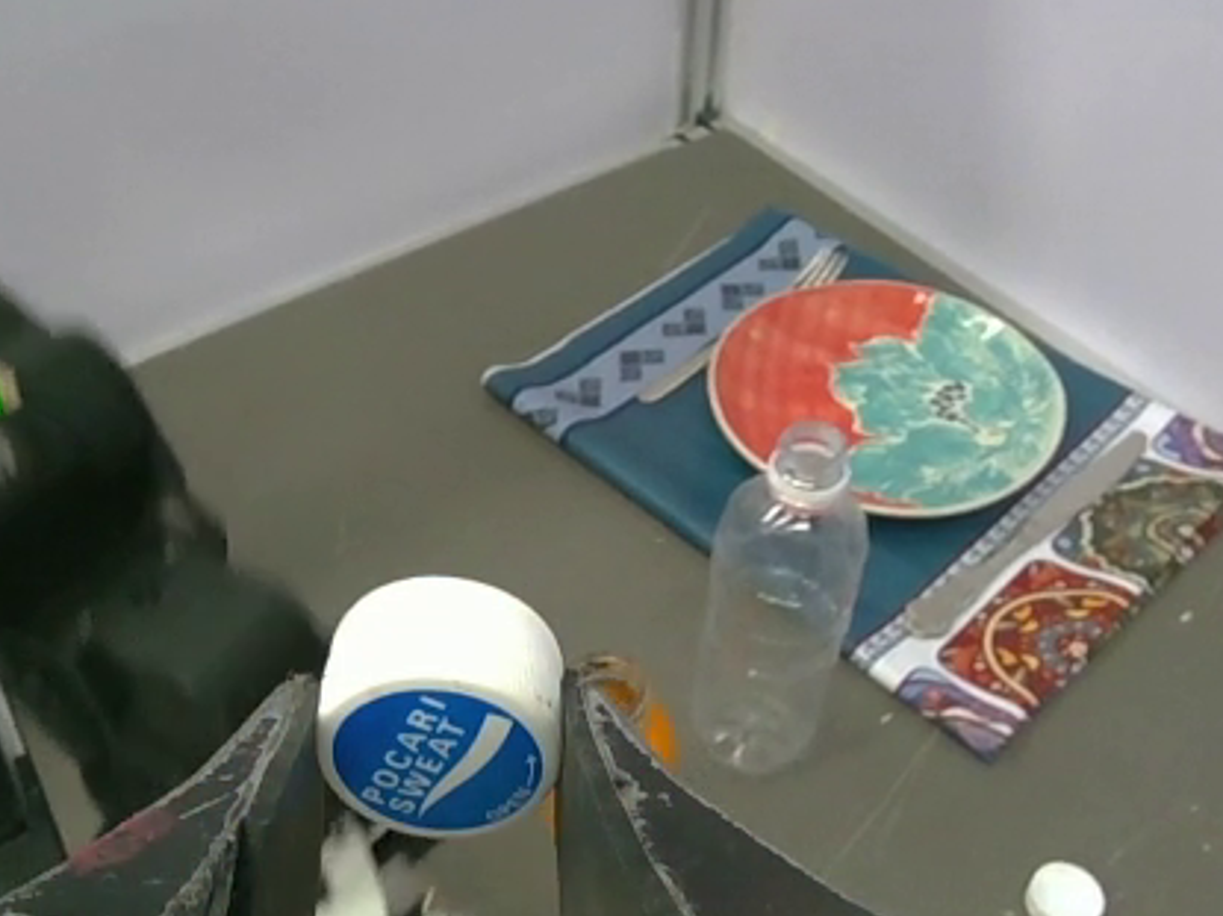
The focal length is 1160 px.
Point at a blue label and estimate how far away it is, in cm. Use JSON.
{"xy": [437, 761], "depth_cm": 13.3}
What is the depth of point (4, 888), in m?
0.578
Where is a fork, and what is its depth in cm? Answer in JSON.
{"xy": [823, 266], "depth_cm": 84.8}
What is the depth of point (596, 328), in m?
0.828
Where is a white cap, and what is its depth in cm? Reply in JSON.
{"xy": [1068, 899], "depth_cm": 52.5}
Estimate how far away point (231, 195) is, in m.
0.881
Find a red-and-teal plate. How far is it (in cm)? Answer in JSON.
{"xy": [941, 399], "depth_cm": 74.3}
